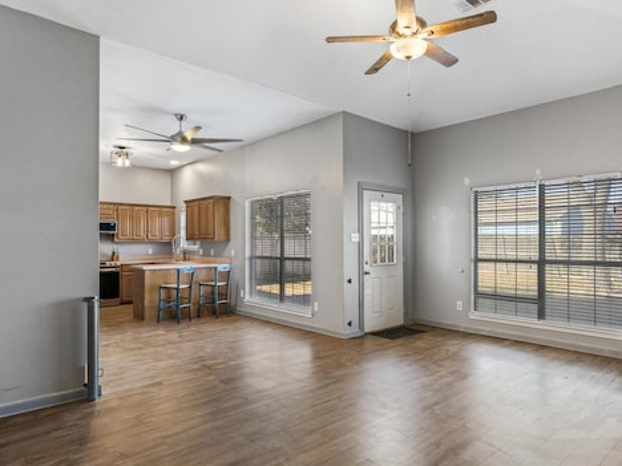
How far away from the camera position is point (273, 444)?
8.80 feet

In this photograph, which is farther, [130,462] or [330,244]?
[330,244]

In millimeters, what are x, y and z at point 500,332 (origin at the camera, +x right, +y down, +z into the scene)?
(2629, 1384, 5560)

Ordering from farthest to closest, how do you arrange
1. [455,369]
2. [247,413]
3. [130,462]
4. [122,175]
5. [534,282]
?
[122,175] > [534,282] > [455,369] > [247,413] > [130,462]

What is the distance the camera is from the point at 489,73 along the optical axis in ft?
14.6

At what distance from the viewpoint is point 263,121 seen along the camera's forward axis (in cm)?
625

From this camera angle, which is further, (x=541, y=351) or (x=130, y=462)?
(x=541, y=351)

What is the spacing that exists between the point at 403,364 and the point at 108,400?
287 centimetres

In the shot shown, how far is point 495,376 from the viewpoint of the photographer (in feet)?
13.0

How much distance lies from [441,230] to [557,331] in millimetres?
2091

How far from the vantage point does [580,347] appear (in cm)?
484

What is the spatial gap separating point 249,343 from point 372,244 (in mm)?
2264

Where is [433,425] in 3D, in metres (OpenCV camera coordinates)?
(0.89, 1.40, 2.91)

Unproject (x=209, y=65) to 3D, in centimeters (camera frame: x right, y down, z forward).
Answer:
(-106, -175, 435)

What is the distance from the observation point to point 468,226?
597cm

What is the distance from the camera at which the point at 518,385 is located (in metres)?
3.71

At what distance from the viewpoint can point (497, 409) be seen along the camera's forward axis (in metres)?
3.18

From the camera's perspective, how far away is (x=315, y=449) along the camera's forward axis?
2604 mm

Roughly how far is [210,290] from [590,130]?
655 centimetres

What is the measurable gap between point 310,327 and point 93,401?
3.26 meters

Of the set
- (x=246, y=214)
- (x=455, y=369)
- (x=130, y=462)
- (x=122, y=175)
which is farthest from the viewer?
(x=122, y=175)

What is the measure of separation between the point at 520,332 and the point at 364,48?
4.12 m

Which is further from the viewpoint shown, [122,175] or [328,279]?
[122,175]
